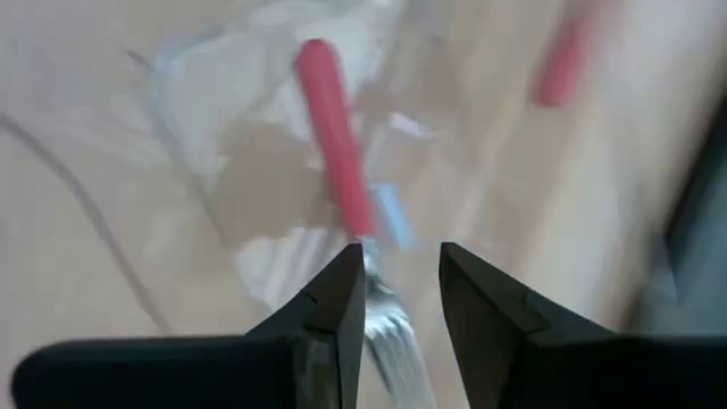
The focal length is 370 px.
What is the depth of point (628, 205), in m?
0.263
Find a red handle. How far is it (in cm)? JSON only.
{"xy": [316, 63], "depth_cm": 17.8}
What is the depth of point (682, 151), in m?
0.270
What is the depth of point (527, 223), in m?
0.238
